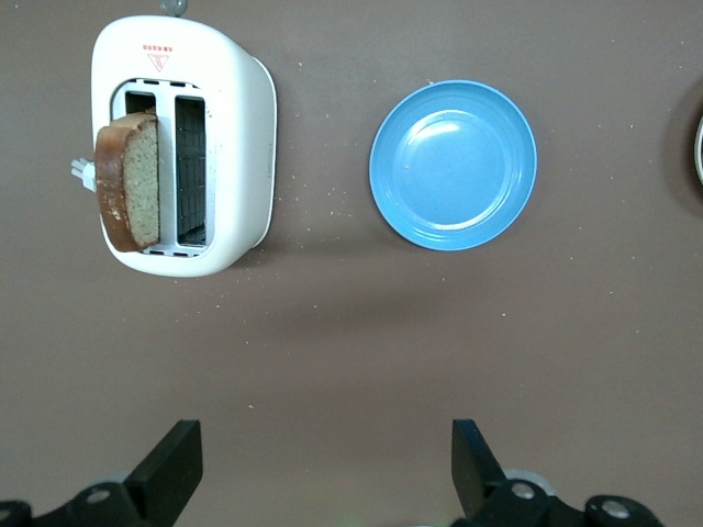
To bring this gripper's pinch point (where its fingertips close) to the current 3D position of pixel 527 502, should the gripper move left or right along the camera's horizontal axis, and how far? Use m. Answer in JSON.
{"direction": "right", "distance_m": 0.051}

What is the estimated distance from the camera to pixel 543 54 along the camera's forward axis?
49.4 cm

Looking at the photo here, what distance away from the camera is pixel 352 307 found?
1.886 ft

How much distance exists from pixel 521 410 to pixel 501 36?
498 mm

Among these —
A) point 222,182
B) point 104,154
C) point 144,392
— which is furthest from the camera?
point 144,392

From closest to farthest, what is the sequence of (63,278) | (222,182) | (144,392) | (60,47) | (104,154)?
(104,154)
(222,182)
(60,47)
(63,278)
(144,392)

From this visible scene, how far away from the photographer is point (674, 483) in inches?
25.74

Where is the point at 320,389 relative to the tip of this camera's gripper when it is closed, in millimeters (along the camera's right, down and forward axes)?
(-40, 110, 442)

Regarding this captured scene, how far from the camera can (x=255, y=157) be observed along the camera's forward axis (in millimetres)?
411

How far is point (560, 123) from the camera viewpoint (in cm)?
51.4

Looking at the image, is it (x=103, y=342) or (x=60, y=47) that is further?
(x=103, y=342)

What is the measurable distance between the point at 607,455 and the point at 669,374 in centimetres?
15.1

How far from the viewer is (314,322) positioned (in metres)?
0.580

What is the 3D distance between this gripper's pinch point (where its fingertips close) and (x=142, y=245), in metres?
0.261

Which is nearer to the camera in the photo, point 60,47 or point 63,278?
point 60,47

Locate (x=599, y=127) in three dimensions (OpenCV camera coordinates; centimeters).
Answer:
(29.8, -17.2, 51.6)

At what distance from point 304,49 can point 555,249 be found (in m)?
0.399

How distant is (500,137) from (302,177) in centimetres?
24.4

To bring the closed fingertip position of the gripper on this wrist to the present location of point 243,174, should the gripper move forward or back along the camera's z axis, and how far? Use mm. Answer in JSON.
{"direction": "forward", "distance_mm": 218}

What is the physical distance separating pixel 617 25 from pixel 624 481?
0.642m

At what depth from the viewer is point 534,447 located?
63.5cm

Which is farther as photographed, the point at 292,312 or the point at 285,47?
the point at 292,312

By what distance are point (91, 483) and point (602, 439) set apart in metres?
0.779

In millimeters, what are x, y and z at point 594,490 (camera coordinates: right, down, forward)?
(373, 345, 656)

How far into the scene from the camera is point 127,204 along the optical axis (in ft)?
1.040

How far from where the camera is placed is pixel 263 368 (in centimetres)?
59.8

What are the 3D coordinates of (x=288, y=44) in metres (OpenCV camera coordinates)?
(-0.077, -0.259, 0.489)
